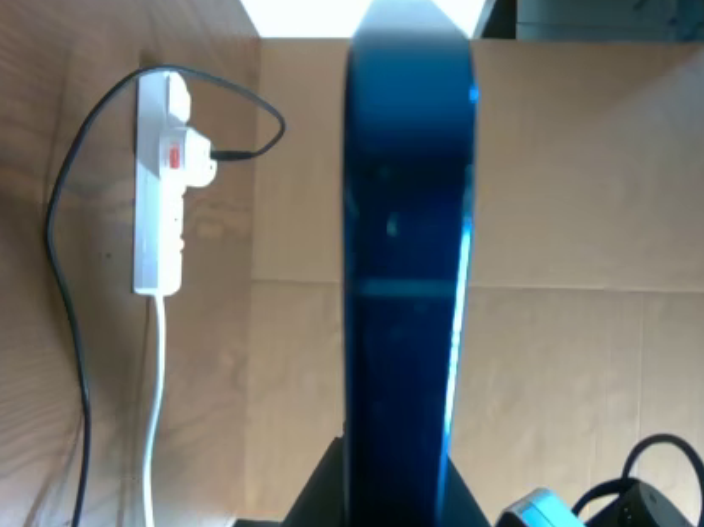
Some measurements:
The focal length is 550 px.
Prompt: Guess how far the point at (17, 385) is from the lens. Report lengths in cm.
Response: ~35.8 centimeters

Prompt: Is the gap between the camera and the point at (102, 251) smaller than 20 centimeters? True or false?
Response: false

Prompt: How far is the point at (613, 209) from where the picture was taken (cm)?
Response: ~86.3 centimeters

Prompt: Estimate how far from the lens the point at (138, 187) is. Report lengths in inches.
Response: ~19.8 inches

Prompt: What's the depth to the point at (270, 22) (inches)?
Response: ~34.9 inches

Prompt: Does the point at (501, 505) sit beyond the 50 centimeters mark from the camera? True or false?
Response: true

